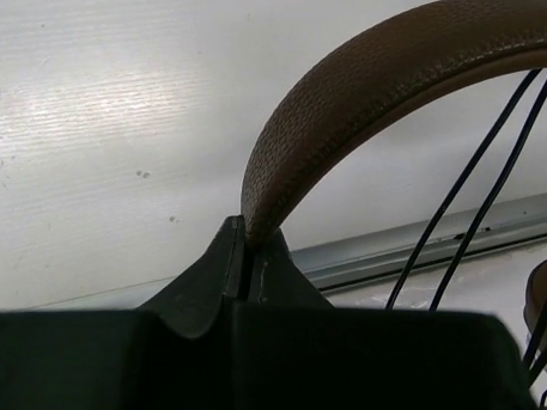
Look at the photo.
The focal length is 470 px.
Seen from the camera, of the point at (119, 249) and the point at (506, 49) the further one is the point at (119, 249).
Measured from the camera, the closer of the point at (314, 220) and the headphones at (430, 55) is the headphones at (430, 55).
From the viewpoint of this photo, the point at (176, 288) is 3.6 inches away.
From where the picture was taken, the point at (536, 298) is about 7.2 inches away.
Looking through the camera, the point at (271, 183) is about 4.4 inches away.
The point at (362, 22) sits 14.2 inches from the camera.
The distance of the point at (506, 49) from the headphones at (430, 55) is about 0.6 inches.
